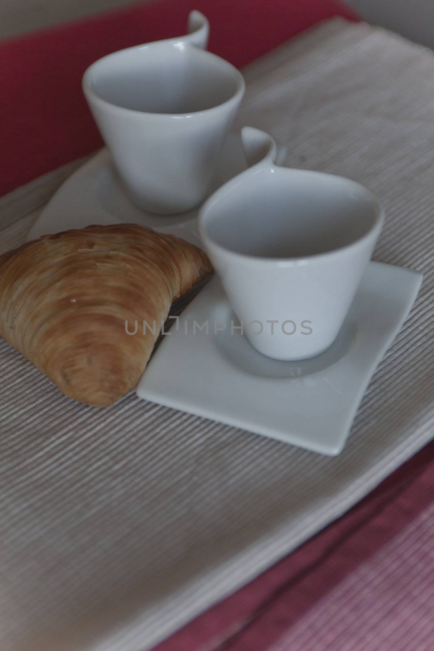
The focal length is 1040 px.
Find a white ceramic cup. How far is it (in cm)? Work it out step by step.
Position in the image: (289, 249)
Opposite edges: (265, 133), (304, 358)
Size in the image = sqrt((304 - 265)^2 + (358 - 133)^2) = 228 px
Actual size ≈ 9.0 cm
Distance = focal length * actual size / size in the image = 1040 * 9.0 / 228 = 41.1 cm
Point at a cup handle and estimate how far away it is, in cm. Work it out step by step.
Position in the image: (258, 147)
Opposite edges: (245, 126), (271, 166)
Size in the image = sqrt((271 - 245)^2 + (166 - 126)^2) = 48 px
Actual size ≈ 2.0 cm
Distance = focal length * actual size / size in the image = 1040 * 2.0 / 48 = 43.3 cm
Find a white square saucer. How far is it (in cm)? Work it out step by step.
Position in the image: (279, 383)
Opposite edges: (138, 395), (392, 340)
Size in the image = sqrt((392 - 138)^2 + (395 - 340)^2) = 260 px
Actual size ≈ 10.3 cm
Distance = focal length * actual size / size in the image = 1040 * 10.3 / 260 = 41.2 cm
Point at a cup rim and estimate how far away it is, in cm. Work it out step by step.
Position in the image: (288, 259)
Opposite edges: (198, 228), (383, 220)
Size in the image = sqrt((383 - 198)^2 + (228 - 220)^2) = 185 px
Actual size ≈ 6.8 cm
Distance = focal length * actual size / size in the image = 1040 * 6.8 / 185 = 38.2 cm
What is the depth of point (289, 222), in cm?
43.2
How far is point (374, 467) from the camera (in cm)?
39.0
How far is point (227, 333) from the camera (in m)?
0.441
